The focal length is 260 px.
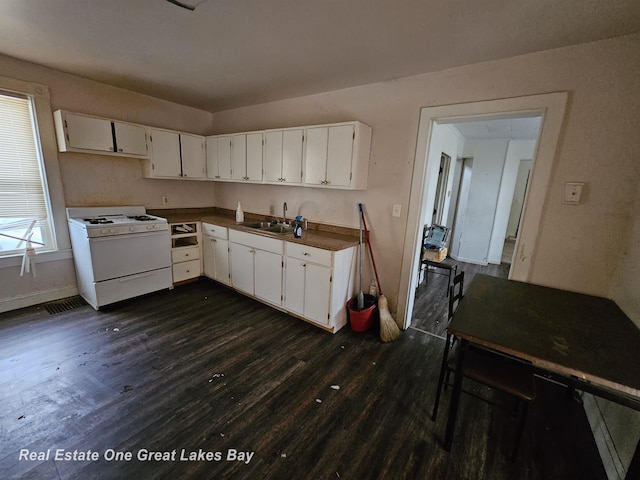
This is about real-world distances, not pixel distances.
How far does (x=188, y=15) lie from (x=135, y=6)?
30 centimetres

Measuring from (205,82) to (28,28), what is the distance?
132 centimetres

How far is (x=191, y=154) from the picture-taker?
3.79 m

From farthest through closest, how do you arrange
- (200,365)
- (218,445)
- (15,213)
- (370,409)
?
1. (15,213)
2. (200,365)
3. (370,409)
4. (218,445)

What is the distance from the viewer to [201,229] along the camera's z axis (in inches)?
148

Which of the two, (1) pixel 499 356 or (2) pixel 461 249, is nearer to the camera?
(1) pixel 499 356

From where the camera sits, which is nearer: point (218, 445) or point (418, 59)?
point (218, 445)

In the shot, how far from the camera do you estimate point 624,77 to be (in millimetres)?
1700

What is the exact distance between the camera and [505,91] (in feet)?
6.73

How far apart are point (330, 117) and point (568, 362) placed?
2.81m

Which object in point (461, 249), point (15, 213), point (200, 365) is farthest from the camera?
point (461, 249)

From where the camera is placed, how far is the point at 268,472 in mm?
1385

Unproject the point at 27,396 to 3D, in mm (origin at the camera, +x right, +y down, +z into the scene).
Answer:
(-1968, 1053, 1782)

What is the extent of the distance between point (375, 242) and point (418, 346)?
1.10 metres

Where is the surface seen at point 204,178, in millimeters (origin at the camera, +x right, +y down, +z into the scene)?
(-1729, -921, 3967)

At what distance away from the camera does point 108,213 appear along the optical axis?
333cm

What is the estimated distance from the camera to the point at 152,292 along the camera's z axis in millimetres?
3322

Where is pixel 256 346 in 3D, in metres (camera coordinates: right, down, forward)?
(-0.58, 0.97, 2.42)

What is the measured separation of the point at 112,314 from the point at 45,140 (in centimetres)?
199

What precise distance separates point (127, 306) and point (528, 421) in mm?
3843

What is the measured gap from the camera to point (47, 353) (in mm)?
2205

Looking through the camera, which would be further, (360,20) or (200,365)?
(200,365)

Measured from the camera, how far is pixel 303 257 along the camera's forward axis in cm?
270
